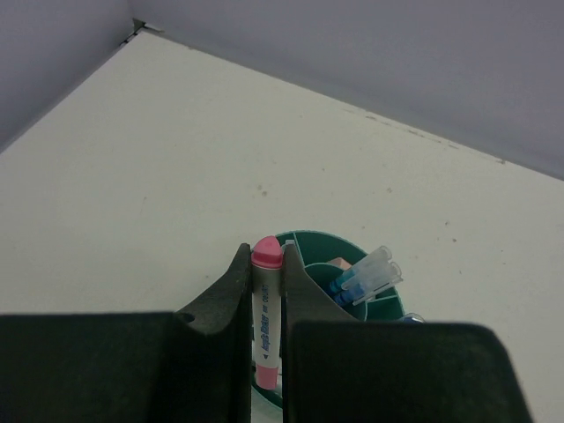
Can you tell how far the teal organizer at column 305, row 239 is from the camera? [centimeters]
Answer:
30.9 centimetres.
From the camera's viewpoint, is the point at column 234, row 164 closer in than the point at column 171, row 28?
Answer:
Yes.
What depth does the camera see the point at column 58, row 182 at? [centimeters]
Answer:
39.1 centimetres.
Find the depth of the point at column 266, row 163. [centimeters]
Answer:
46.9 centimetres.
